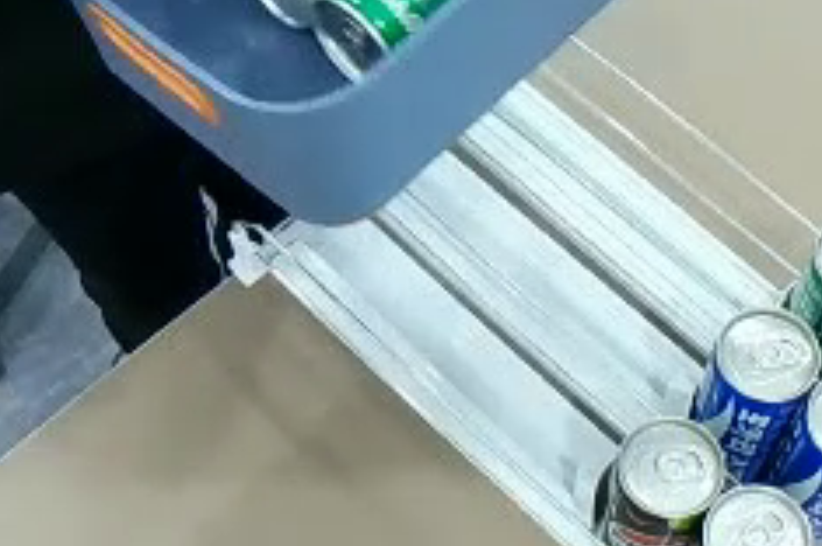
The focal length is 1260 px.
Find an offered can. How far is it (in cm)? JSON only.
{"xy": [760, 376], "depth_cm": 59.8}
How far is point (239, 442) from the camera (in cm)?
70.9
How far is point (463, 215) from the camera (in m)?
0.785
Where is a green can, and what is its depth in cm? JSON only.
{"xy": [372, 8], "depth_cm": 50.6}
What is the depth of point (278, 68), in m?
0.539
